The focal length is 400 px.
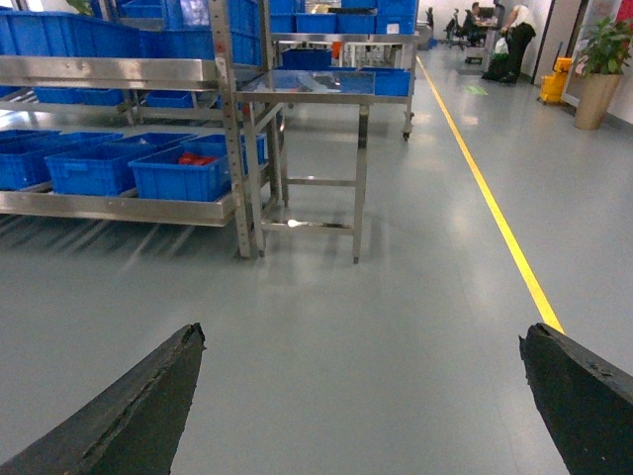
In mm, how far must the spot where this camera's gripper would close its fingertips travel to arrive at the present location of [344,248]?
1915

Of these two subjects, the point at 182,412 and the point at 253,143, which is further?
the point at 253,143

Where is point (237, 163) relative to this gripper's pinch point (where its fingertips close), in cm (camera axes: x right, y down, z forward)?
(-36.3, -36.5, 154.9)

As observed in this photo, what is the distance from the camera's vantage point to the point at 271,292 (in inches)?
66.92

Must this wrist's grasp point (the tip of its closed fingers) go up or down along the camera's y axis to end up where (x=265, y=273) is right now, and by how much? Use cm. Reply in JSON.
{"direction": "down", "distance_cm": 10.5}

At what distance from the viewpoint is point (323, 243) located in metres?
2.05

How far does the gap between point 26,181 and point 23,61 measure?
613mm

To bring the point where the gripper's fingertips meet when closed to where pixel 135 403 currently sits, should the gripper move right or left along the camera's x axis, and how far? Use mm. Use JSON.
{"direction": "left", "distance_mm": 42}

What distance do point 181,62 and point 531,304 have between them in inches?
64.02

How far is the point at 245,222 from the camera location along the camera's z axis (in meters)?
1.80

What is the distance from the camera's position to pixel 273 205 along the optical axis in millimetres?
2380

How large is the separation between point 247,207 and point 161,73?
0.64m

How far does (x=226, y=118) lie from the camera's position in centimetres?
154.5

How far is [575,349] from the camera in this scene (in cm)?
8.6

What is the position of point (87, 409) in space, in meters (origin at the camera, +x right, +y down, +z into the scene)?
(-0.040, 0.028, 0.067)

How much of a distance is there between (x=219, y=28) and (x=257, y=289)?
1.02 meters

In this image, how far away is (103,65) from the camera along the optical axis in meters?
1.38

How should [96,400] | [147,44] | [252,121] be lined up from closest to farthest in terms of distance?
[96,400] < [252,121] < [147,44]

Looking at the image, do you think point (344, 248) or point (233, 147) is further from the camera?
point (344, 248)

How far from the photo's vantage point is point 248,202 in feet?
5.90

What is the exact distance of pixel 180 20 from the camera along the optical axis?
174.0cm

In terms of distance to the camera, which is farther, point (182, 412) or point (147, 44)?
point (147, 44)

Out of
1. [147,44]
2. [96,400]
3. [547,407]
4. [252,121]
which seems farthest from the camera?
[147,44]

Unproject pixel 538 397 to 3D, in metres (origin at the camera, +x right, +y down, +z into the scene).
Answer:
(0.050, 0.035, 0.092)

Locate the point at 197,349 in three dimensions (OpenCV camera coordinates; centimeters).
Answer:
(-3.0, 2.5, 9.5)

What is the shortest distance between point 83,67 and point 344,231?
1172 mm

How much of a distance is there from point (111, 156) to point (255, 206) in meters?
0.90
